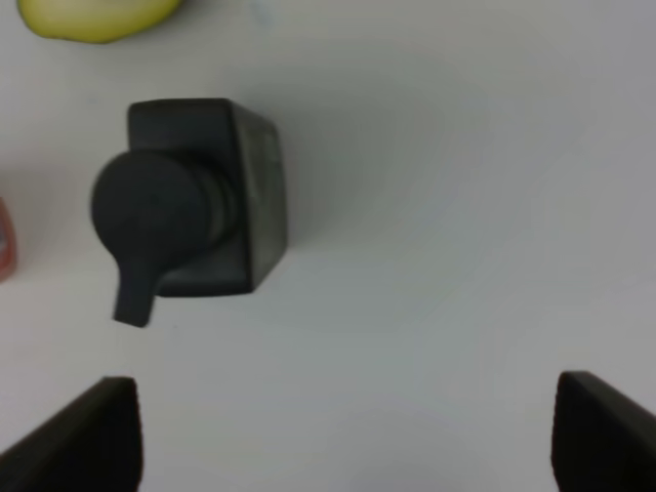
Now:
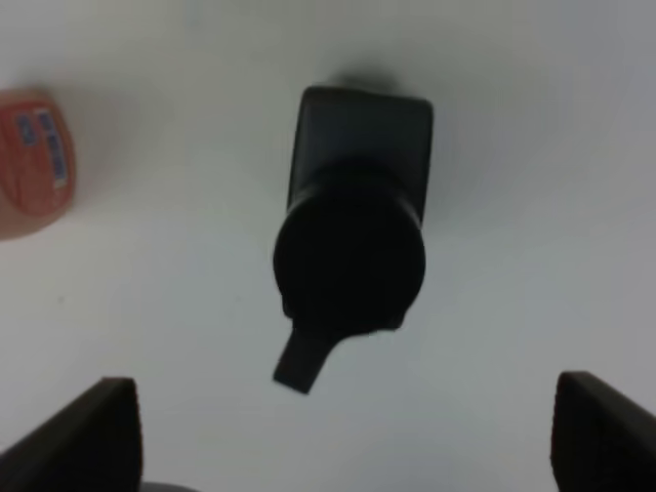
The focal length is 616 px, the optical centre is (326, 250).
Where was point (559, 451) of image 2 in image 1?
on the gripper
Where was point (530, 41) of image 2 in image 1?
[369, 64]
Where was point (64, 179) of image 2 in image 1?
[4, 244]
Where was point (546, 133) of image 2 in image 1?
[402, 136]
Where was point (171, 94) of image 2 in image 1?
[85, 160]
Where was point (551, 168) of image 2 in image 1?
[414, 164]
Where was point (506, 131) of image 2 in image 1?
[368, 141]
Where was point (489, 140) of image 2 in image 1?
[355, 151]
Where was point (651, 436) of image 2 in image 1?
on the gripper
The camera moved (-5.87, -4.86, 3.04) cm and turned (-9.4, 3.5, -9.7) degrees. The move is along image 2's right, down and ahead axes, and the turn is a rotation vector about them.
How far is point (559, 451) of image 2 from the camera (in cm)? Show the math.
In image 1: it moves with the camera, so can't triangulate
Estimated depth ≈ 11.6 cm
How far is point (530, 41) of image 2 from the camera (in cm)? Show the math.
In image 1: (369, 64)
Lens distortion: small
Corrected for the turn = (369, 64) rotated by (9.4, -3.5, 9.7) degrees = (374, -44)
Shift in x = 374 - 530 = -156 px
Pixels from centre = 374 - 326 = 48 px
Depth = (focal length × move right - pixels from centre × move ahead) / shift = (616 × (-5.87) - 48 × 3.04) / (-156) = (-3615.92 - 145.92) / (-156) = -3761.84 / (-156) = 24.1 cm
